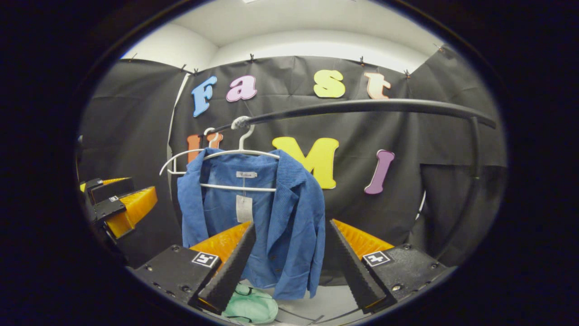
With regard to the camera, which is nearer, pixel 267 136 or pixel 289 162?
pixel 289 162

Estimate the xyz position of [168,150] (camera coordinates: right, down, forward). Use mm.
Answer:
(-938, -143, 830)

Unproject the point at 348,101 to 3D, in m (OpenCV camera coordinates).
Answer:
(0.076, -0.096, 0.163)

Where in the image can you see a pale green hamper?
(251, 307)

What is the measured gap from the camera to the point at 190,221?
0.296 meters

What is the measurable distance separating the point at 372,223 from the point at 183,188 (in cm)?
98.4

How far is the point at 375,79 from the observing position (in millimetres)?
711

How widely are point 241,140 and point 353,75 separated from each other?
924mm

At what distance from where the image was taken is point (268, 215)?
0.353 meters

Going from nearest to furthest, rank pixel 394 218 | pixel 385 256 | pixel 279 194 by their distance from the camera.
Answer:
pixel 385 256 < pixel 279 194 < pixel 394 218

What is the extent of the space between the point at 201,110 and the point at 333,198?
105.5 centimetres

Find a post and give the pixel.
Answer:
[475,149]

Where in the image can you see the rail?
[362, 106]

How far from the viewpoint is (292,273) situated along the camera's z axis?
33.6cm

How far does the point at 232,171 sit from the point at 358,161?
655 mm

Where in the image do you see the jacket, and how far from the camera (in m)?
(289, 226), 0.338 m

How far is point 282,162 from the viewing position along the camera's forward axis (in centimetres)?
32.4

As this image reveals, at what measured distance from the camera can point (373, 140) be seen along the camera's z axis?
0.733 m

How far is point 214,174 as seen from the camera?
1.152ft

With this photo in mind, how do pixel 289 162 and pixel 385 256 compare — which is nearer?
pixel 385 256

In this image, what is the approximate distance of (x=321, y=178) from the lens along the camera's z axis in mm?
761
